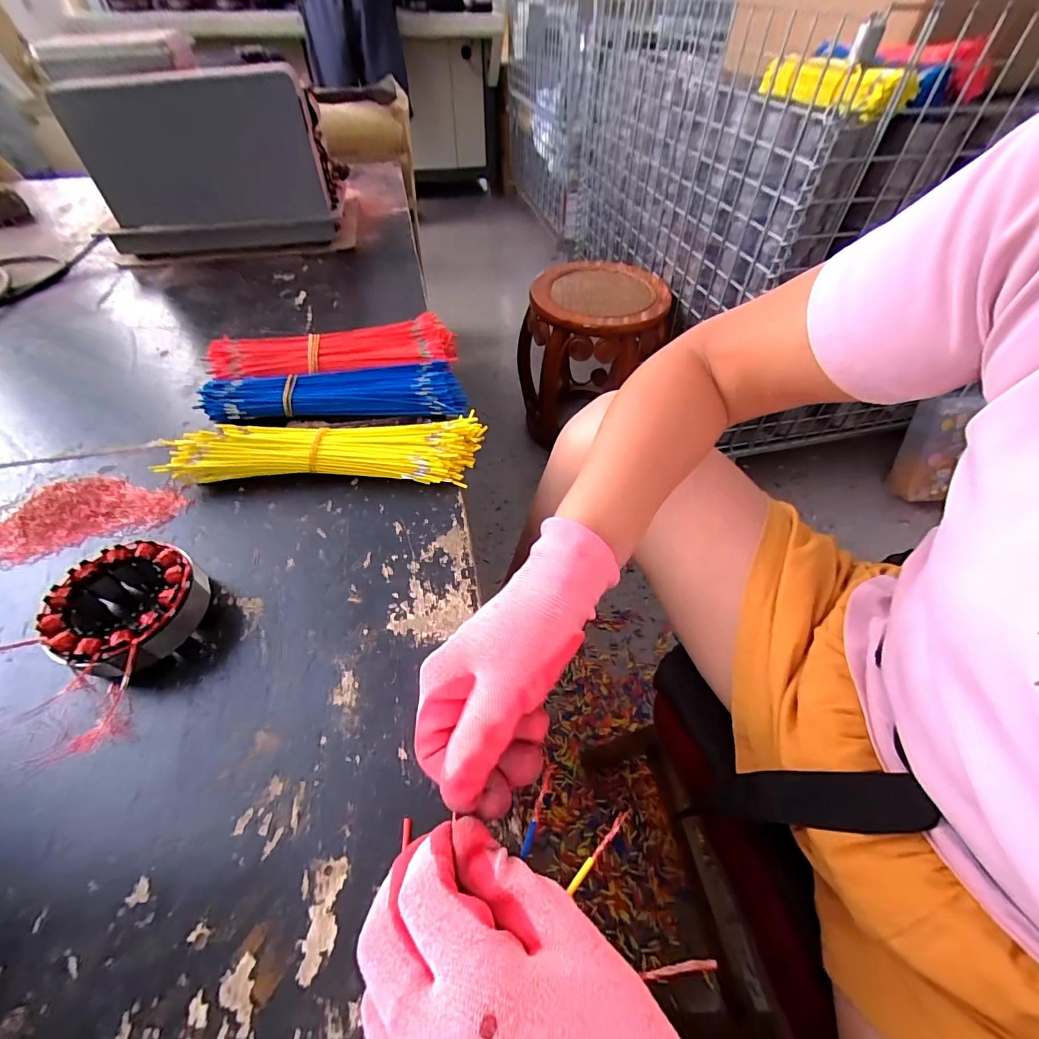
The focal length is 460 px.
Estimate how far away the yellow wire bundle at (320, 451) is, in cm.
41.4
